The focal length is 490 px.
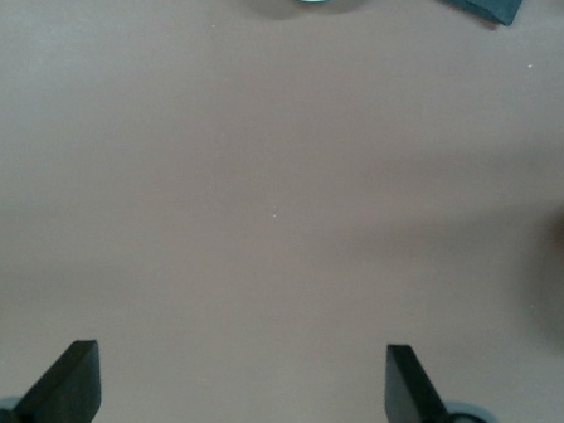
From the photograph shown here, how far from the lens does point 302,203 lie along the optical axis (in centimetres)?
53.8

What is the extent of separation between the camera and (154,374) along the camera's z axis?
0.595 metres

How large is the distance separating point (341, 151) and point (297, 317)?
0.200 meters

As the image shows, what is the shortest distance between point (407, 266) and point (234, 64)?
0.962ft

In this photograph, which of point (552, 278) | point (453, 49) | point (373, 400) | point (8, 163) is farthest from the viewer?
point (373, 400)

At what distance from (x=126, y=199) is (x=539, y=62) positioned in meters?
0.465

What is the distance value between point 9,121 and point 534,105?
0.562 metres

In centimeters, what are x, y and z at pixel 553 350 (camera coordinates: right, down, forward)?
(32.1, 16.4, 58.6)

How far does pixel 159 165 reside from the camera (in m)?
0.527

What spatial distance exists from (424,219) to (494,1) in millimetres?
235

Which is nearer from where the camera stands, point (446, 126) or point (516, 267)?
point (446, 126)

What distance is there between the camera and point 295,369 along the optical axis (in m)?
0.593

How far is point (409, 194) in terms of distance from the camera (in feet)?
1.758

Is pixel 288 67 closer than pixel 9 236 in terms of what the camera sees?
Yes

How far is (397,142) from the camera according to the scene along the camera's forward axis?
1.707 ft

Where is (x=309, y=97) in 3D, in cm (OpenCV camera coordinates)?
(2.8, -12.0, 50.7)

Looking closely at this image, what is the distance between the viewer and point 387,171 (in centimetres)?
52.9

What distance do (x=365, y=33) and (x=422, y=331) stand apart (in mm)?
344

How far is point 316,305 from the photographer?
570mm

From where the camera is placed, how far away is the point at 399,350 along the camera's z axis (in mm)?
146

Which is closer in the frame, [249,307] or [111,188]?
[111,188]

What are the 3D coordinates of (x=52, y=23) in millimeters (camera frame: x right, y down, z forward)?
(-237, -194, 486)

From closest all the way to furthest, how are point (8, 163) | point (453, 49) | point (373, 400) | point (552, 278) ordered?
point (453, 49)
point (8, 163)
point (552, 278)
point (373, 400)
